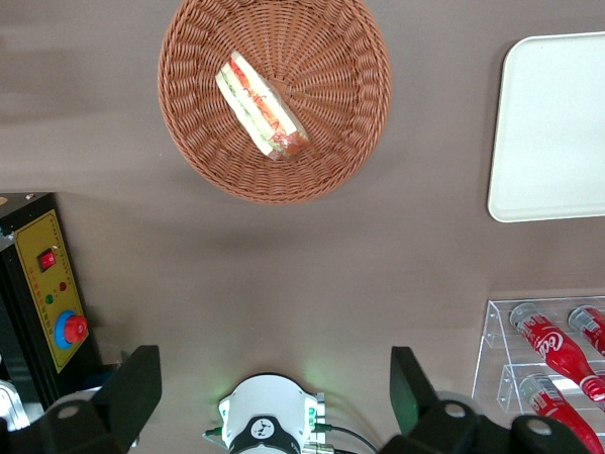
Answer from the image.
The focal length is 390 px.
Can you tell how far the spot at [19, 361] is from the camera? No need to be exact.
544 millimetres
Compute the depth of the spot at [29, 262] in camera coordinates. No need to be exact.
533 millimetres
Give the depth of the spot at [63, 49] relative to the camera. No need to be exact.
523 millimetres
